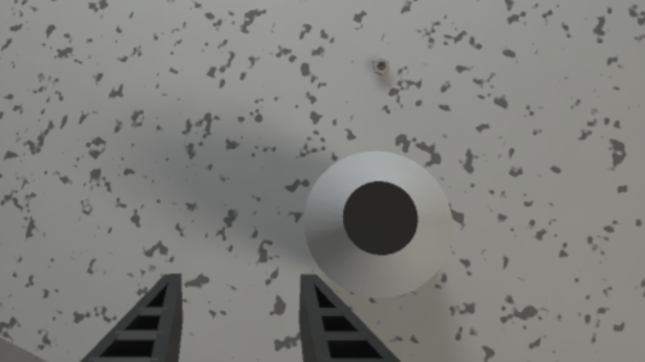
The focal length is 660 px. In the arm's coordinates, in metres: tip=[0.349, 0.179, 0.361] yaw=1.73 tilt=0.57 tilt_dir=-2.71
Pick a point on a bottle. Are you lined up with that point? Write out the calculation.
Bottle: at (378, 224)
Spot straight below the gripper: (312, 269)
Error right in the picture ≈ 0.037 m
Error up in the picture ≈ 0.022 m
Picture right, in the arm's axes = (cos(yaw), sin(yaw)) = (cos(1.73), sin(1.73)) = (-0.159, 0.987)
Picture up, in the arm's axes = (-sin(yaw), cos(yaw)) = (-0.987, -0.159)
Move = error right × picture right + error up × picture up = 0.037 × (-0.159, 0.987) + 0.022 × (-0.987, -0.159) = (-0.028, 0.033) m
Target = tip + move = (0.349, 0.179) + (-0.028, 0.033) = (0.321, 0.212) m
Distance to move = √((-0.028)² + 0.033²) = 0.043 m
Lined up (within 0.02 m)? 0.043 ≥ 0.02, so no
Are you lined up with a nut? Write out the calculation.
Nut: at (383, 62)
Spot straight below the gripper: (312, 269)
Error right in the picture ≈ 0.050 m
Error up in the picture ≈ 0.135 m
Picture right, in the arm's axes = (cos(yaw), sin(yaw)) = (cos(1.73), sin(1.73)) = (-0.159, 0.987)
Picture up, in the arm's axes = (-sin(yaw), cos(yaw)) = (-0.987, -0.159)
Move = error right × picture right + error up × picture up = 0.050 × (-0.159, 0.987) + 0.135 × (-0.987, -0.159) = (-0.141, 0.028) m
Target = tip + move = (0.349, 0.179) + (-0.141, 0.028) = (0.208, 0.207) m
Distance to move = √((-0.141)² + 0.028²) = 0.144 m
Lined up (within 0.02 m)? 0.144 ≥ 0.02, so no
